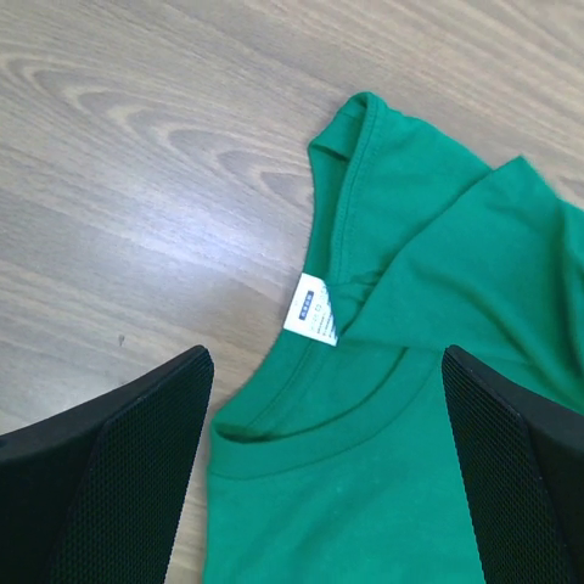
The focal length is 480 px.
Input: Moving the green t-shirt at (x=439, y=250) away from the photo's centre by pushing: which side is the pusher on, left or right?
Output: Left
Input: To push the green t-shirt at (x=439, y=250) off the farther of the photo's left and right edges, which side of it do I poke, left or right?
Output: Right
